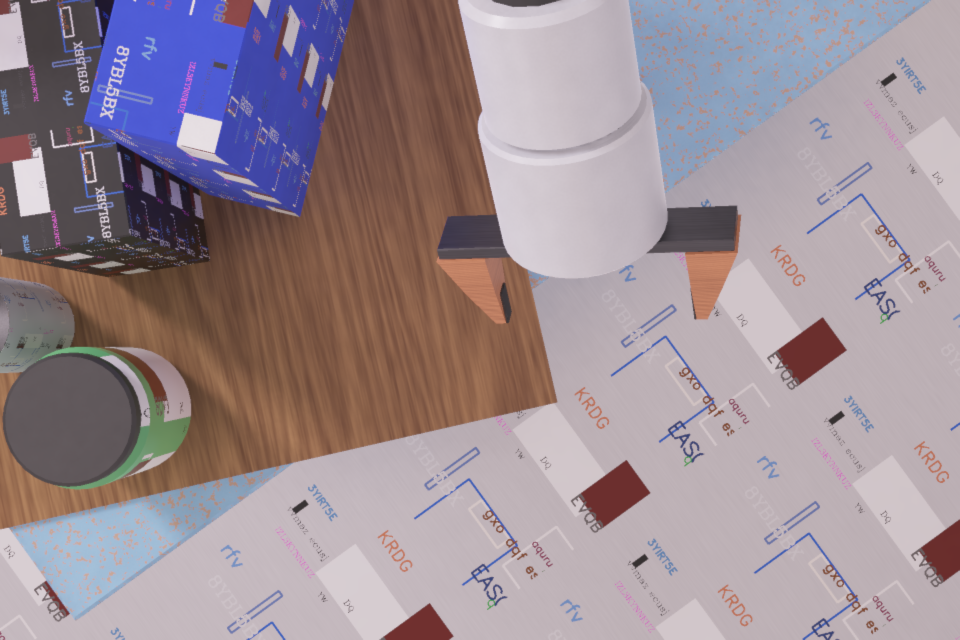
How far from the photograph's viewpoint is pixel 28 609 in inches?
70.64

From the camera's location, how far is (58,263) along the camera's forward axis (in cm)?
78.4

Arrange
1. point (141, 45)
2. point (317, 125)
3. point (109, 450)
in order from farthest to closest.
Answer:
1. point (317, 125)
2. point (109, 450)
3. point (141, 45)

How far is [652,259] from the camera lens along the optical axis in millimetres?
1801

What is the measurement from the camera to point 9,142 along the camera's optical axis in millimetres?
710

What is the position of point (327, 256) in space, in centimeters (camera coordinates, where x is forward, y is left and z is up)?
(91.3, 9.1, 3.8)

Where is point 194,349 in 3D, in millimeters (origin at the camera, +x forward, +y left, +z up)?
(912, 171, -18)

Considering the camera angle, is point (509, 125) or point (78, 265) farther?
point (78, 265)

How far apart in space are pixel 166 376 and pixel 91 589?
0.485ft

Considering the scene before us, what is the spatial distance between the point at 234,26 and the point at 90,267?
0.827 feet

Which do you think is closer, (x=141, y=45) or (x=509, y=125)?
(x=509, y=125)

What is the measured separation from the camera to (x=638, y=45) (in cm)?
91.8

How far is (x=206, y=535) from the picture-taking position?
1.796 m

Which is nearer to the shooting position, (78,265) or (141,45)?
(141,45)

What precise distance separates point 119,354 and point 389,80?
23.6 centimetres

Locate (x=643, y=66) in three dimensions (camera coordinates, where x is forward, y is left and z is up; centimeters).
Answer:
(91.8, -9.8, 15.2)

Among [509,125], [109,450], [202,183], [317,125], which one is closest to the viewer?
[509,125]

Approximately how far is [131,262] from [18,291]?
0.062 meters

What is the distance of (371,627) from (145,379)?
103.9 centimetres

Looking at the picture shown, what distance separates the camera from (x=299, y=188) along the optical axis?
882 mm

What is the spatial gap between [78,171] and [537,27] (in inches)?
10.46

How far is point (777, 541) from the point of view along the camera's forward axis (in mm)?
1794

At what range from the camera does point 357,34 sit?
3.004 feet
